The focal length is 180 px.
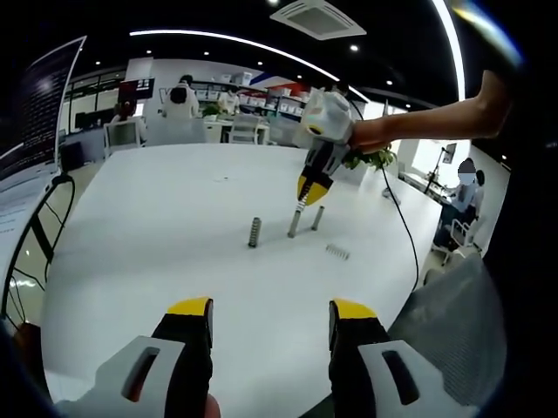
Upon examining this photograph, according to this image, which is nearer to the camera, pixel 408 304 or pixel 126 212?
pixel 408 304

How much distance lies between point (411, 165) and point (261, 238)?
5.643 meters

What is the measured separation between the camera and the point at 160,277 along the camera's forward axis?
0.736ft

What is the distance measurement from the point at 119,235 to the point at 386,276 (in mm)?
544

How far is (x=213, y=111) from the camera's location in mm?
3040

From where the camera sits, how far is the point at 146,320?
16.2cm

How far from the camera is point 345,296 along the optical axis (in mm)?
266

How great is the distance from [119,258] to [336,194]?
0.688m

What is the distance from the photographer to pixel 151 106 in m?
3.658

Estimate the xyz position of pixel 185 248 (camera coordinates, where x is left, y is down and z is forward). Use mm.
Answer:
(153, 54, 288)

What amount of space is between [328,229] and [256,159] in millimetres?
574

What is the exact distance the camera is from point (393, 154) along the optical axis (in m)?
0.772

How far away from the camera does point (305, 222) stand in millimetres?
444

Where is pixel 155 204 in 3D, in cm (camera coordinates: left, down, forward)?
(28.6, -3.1, 37.8)

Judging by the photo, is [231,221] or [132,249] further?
[231,221]

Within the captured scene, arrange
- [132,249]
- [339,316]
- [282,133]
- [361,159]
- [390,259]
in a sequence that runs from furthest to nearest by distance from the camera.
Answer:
[282,133] → [361,159] → [390,259] → [132,249] → [339,316]

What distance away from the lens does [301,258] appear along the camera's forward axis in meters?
0.332

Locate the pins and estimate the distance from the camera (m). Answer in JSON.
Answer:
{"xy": [294, 225], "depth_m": 0.366}
